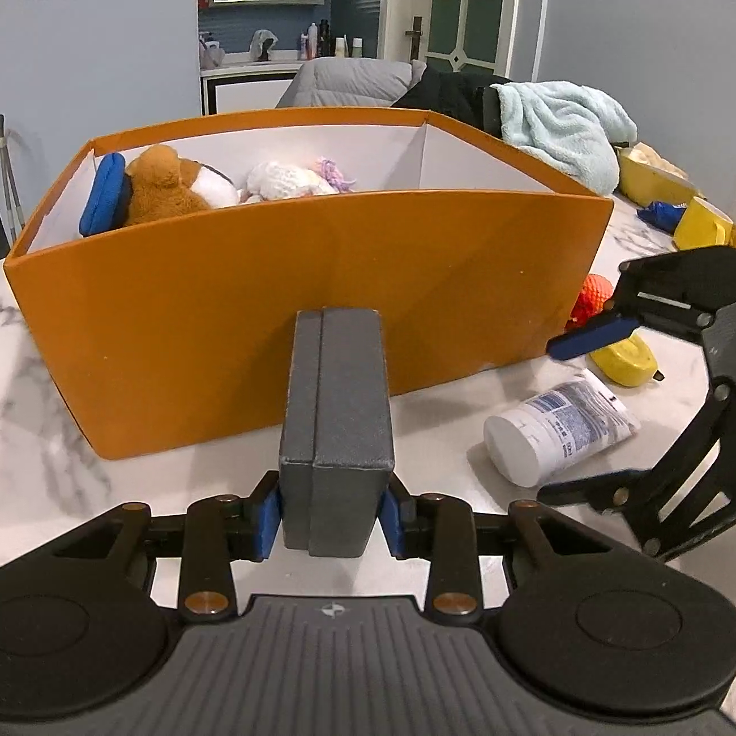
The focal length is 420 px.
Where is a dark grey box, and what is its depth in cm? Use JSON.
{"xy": [337, 453], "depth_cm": 11.2}
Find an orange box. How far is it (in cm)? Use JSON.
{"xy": [163, 328], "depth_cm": 15.3}
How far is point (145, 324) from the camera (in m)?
0.148
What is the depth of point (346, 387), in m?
0.131
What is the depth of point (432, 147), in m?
0.337
